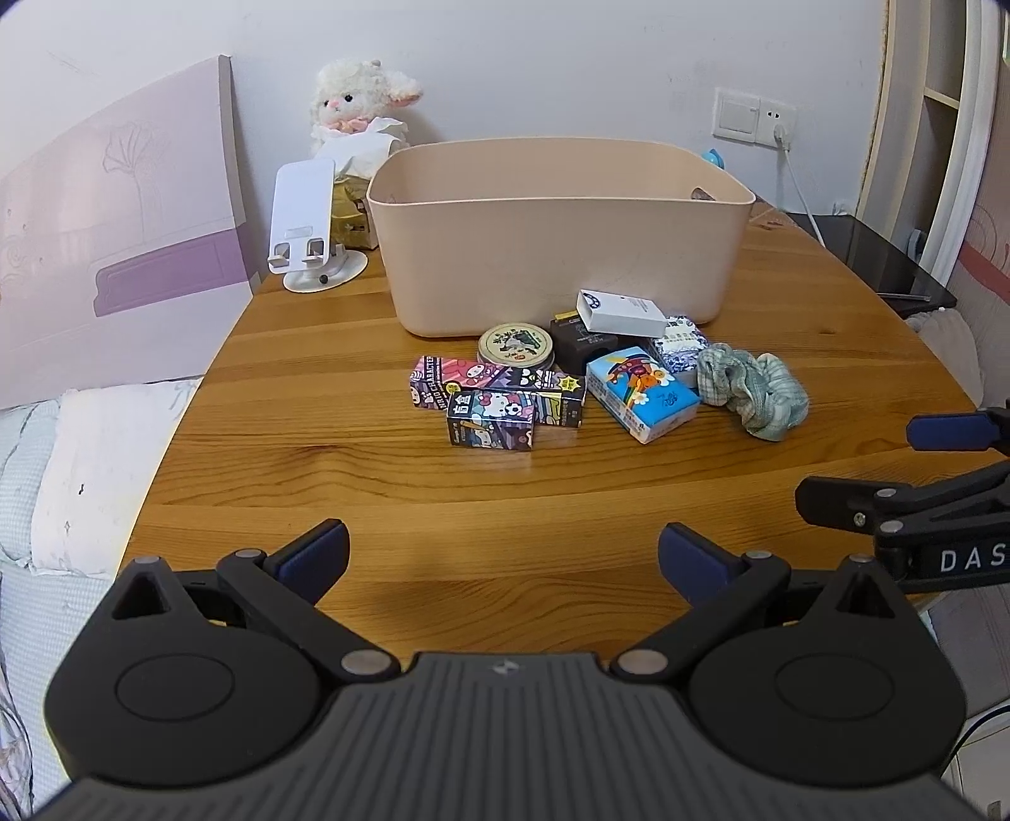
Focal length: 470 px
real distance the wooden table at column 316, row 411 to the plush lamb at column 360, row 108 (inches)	18
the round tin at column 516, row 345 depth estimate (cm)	33
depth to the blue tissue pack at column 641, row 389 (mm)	289
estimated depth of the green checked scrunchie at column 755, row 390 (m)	0.26
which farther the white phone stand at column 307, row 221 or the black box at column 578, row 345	white phone stand
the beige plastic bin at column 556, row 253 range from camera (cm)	30
